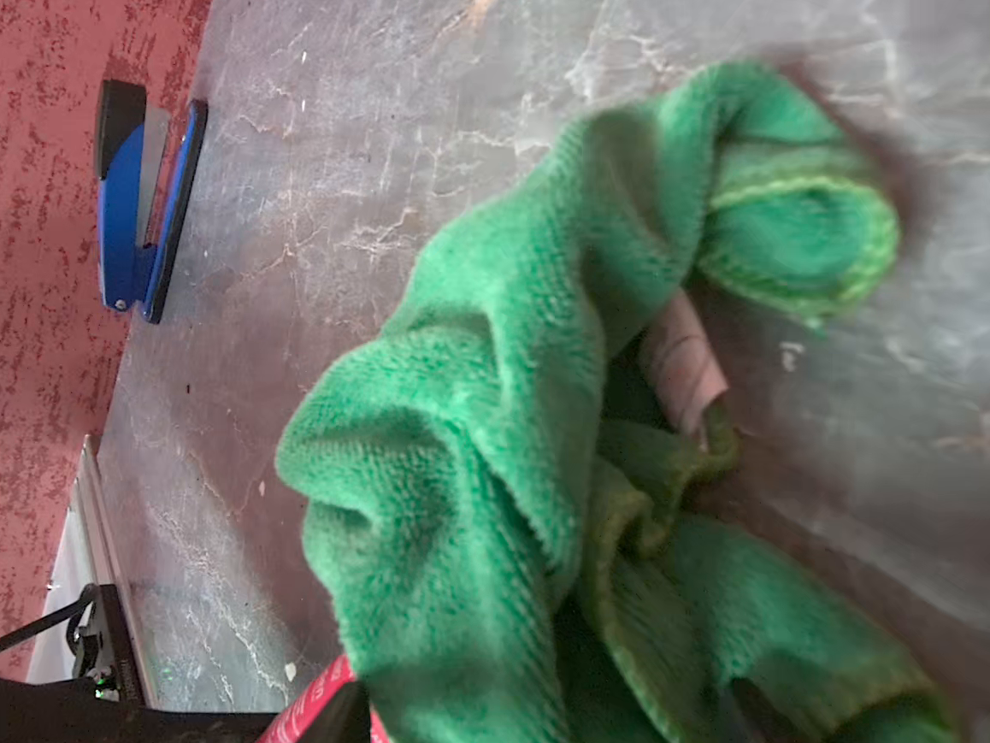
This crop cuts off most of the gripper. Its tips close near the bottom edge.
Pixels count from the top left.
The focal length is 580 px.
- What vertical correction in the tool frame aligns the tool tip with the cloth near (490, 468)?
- up: 0.039 m
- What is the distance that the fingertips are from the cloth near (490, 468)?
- 0.041 m
